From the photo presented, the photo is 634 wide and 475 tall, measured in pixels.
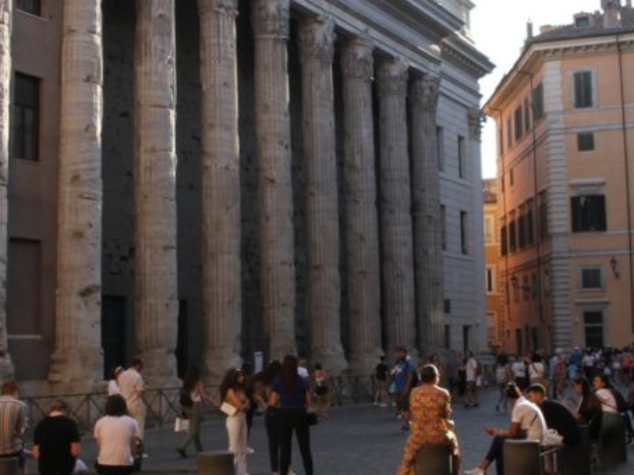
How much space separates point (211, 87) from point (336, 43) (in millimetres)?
9404

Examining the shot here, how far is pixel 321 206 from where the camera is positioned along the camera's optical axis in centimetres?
3329

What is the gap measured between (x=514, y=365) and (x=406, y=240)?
700cm

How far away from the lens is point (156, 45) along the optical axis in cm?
2651

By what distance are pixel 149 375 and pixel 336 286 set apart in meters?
9.30

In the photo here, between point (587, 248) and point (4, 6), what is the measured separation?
113 feet

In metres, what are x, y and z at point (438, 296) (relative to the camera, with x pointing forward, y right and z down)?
(40.54, 4.31, 2.07)

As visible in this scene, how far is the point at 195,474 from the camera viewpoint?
1661 cm

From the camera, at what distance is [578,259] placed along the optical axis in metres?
51.5

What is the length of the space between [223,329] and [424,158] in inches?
592

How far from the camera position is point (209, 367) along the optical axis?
2794 cm

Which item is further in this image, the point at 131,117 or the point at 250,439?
the point at 131,117

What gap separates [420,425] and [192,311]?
1953cm

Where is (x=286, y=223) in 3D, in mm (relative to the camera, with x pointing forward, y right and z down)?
(31240, -828, -386)

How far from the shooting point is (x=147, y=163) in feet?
86.0

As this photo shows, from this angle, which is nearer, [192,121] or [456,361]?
[192,121]

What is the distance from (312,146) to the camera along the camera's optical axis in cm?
3339

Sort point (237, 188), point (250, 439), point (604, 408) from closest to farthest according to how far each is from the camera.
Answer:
point (604, 408) < point (250, 439) < point (237, 188)

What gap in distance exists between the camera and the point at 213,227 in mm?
28534

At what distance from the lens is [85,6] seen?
80.9 feet

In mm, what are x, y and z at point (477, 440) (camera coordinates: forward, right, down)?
(20782, 2910, 3682)

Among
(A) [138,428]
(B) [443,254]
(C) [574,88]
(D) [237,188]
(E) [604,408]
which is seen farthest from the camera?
(C) [574,88]
